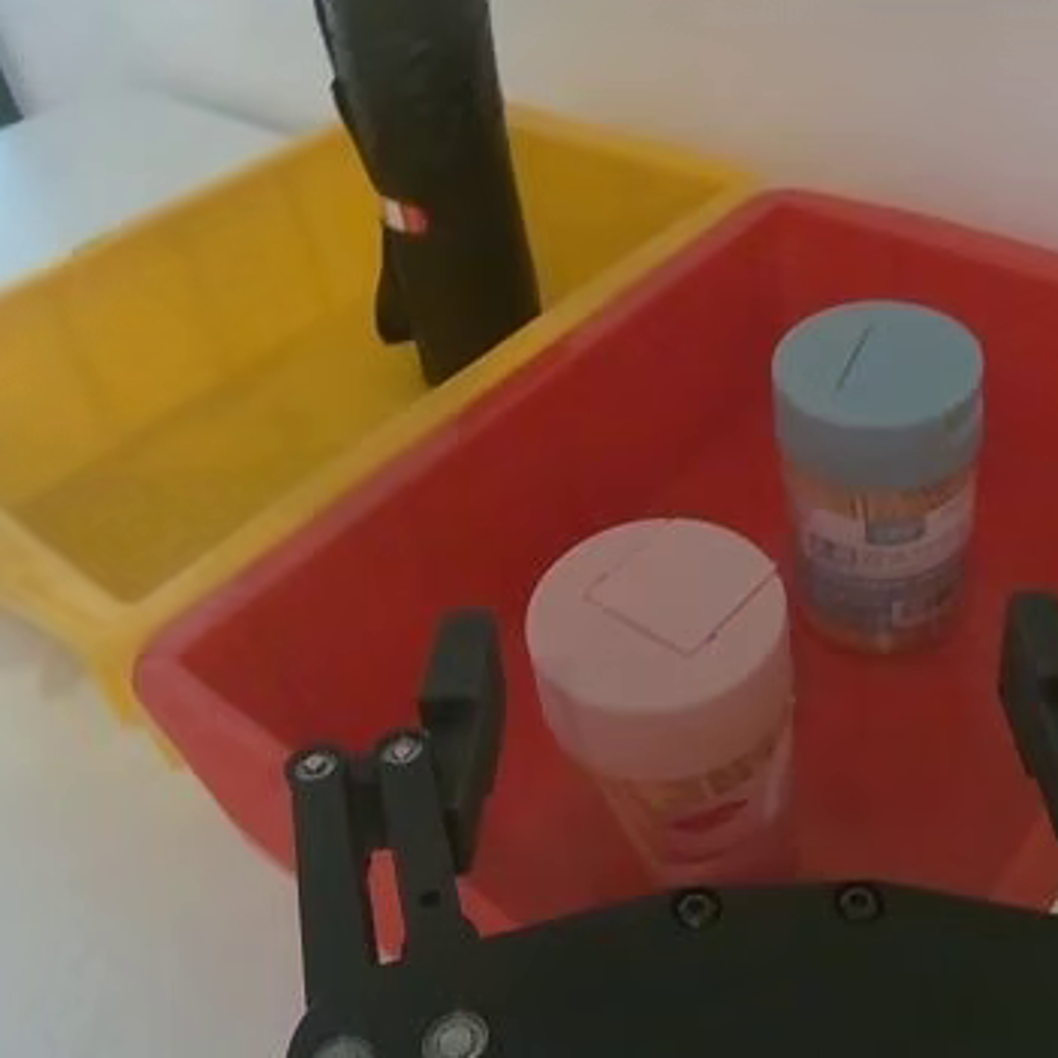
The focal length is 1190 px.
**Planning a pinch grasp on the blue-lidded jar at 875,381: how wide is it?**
1.7 inches.

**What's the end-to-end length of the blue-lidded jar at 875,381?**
3.5 inches.

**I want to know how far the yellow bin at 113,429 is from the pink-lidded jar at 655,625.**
11.0 inches.

